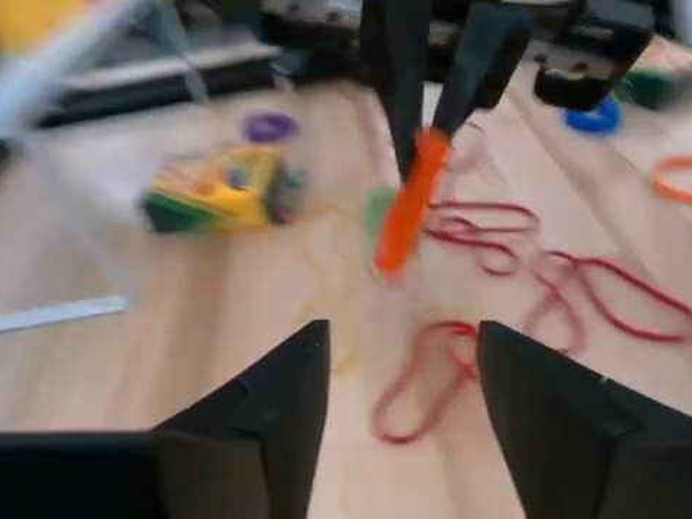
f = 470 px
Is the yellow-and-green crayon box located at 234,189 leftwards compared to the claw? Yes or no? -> yes
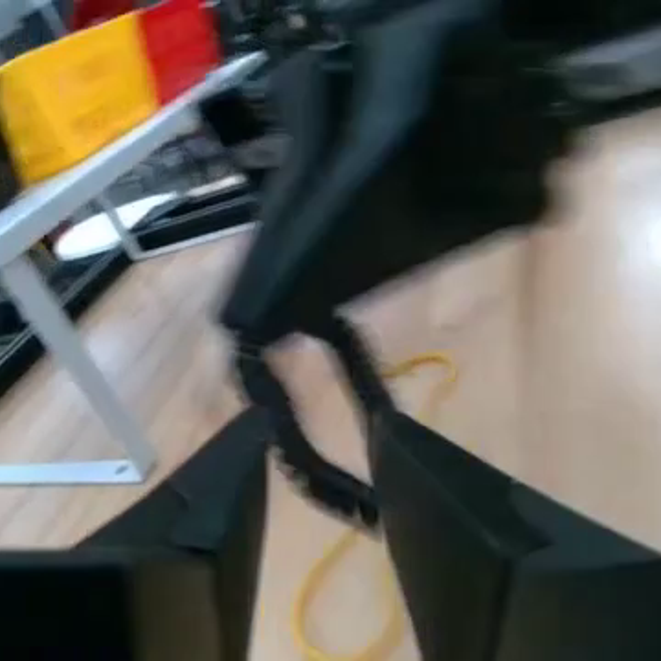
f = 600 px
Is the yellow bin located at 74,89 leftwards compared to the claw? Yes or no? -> yes
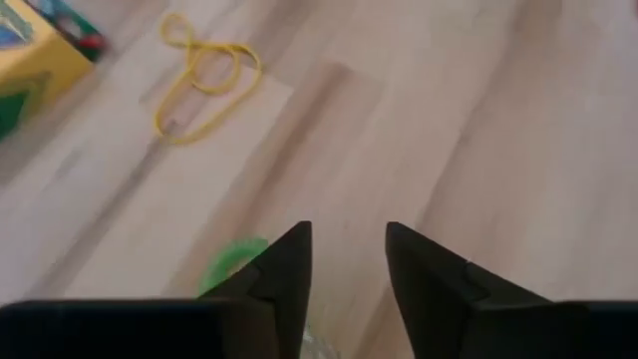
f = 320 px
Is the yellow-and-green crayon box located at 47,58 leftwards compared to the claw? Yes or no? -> yes
